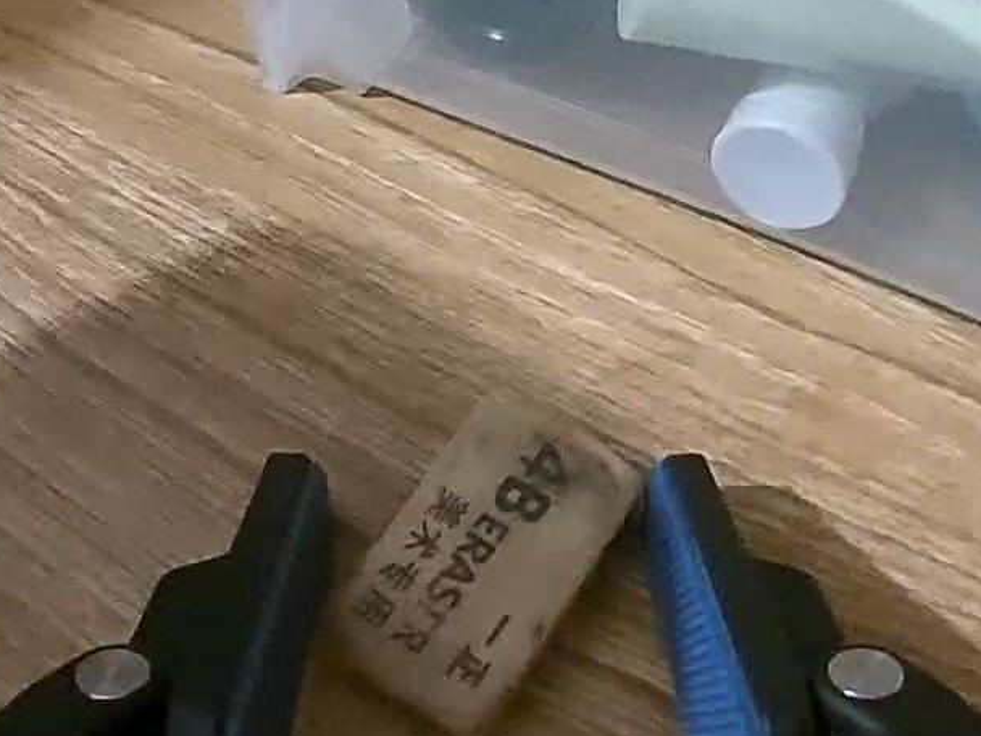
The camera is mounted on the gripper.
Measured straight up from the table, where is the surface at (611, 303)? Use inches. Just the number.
0.0
